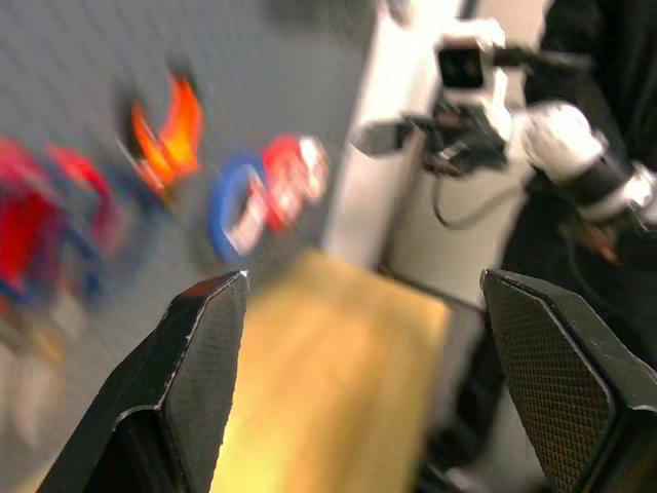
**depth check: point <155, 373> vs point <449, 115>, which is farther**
point <449, 115>

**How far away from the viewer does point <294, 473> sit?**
approximately 38.6 centimetres

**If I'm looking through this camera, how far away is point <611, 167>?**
approximately 35.6 centimetres

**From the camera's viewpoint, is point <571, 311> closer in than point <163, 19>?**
yes

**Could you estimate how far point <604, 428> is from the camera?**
approximately 6.0 centimetres

